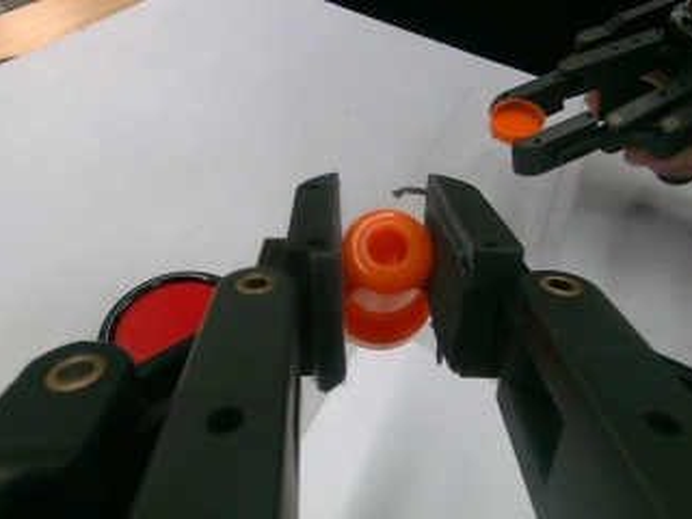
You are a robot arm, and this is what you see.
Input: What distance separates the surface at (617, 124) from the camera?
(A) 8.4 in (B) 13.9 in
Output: (A) 8.4 in
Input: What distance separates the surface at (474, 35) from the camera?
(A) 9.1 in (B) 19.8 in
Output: (B) 19.8 in
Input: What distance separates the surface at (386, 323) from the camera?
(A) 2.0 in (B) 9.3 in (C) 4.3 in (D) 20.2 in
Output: (C) 4.3 in
